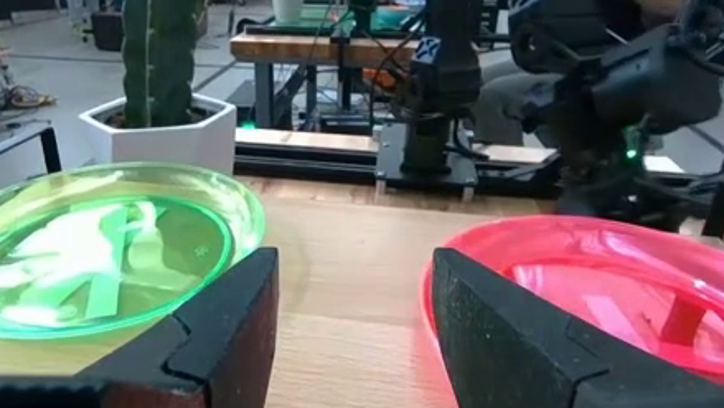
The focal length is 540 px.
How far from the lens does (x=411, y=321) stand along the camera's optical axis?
23.6 centimetres

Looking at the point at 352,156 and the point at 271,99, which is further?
the point at 271,99

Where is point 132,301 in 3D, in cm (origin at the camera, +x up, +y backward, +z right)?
(-4.3, -23.1, -10.2)

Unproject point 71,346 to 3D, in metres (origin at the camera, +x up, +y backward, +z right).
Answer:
(-0.056, -0.204, -0.115)

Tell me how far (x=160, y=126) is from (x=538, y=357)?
47.5 cm

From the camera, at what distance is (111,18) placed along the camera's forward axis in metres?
4.780

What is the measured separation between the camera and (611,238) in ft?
0.891

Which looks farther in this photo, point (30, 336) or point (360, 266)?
point (360, 266)

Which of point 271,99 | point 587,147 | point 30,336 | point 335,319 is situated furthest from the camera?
point 271,99

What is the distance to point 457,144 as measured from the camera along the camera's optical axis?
2.429 ft

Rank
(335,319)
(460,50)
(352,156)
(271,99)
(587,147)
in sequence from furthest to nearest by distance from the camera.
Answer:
1. (271,99)
2. (352,156)
3. (460,50)
4. (587,147)
5. (335,319)

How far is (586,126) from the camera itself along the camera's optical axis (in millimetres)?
469

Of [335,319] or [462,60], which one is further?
[462,60]

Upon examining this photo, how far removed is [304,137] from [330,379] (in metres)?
0.648

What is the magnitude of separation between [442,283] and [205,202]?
23.1 centimetres

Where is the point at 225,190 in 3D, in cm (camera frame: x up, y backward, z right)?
(0.8, -30.0, -7.9)

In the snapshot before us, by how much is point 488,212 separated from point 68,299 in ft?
1.667

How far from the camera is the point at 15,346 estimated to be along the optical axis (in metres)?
0.201

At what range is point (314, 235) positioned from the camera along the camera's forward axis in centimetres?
30.1

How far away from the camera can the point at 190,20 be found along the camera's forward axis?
46.4 cm

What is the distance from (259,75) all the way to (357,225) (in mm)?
1650

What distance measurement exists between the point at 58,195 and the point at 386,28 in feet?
5.286

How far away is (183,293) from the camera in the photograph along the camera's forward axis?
0.777 feet
